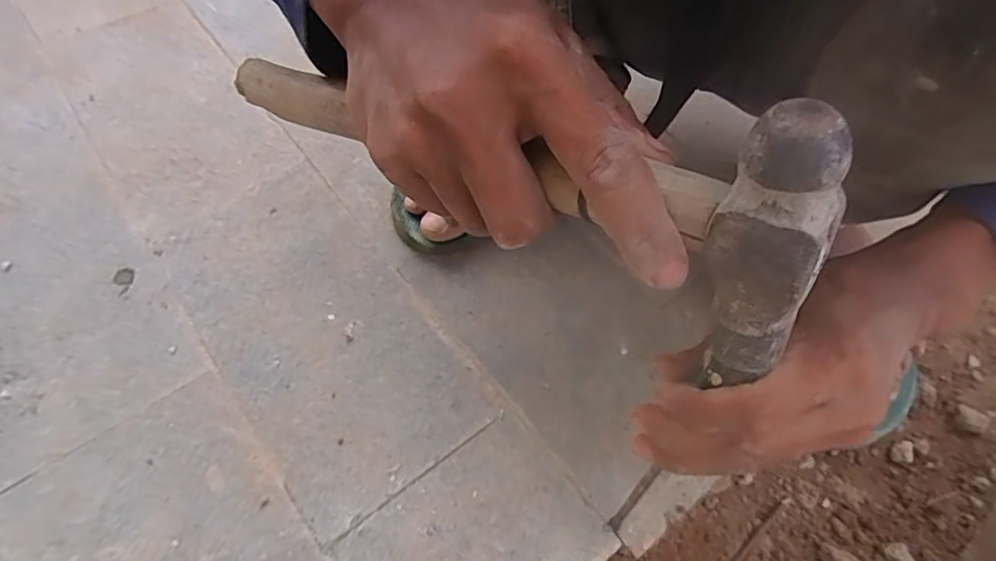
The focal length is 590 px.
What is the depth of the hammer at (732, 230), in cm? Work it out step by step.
Edges: (237, 91), (850, 137)
True size across the view ≈ 25.7 cm
Size in the image = √((850 - 237)² + (137 - 91)²) = 615 px
Depth = focal length · true size / size in the image = 590 · 25.7 / 615 = 24.7 cm
